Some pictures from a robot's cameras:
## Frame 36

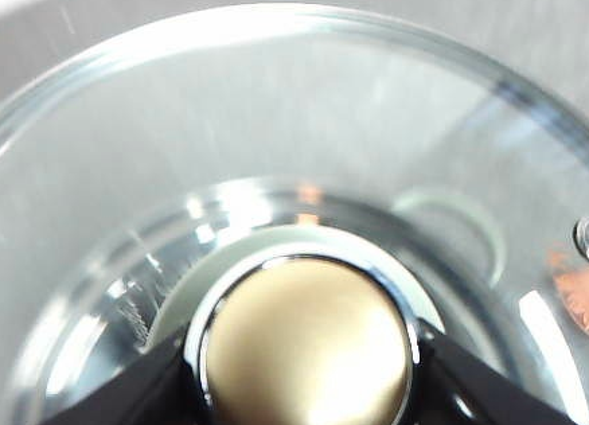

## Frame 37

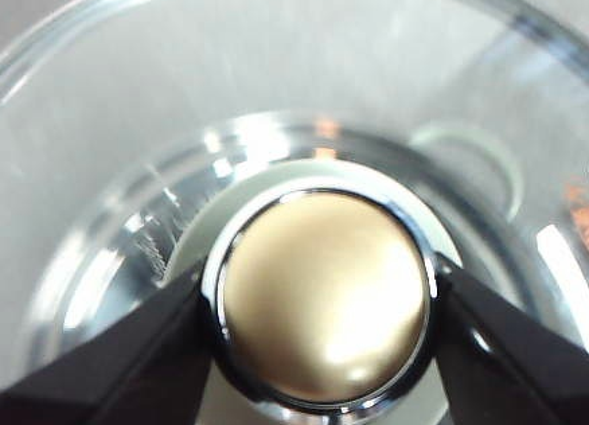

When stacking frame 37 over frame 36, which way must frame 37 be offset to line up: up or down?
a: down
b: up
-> a
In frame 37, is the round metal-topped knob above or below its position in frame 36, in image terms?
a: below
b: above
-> b
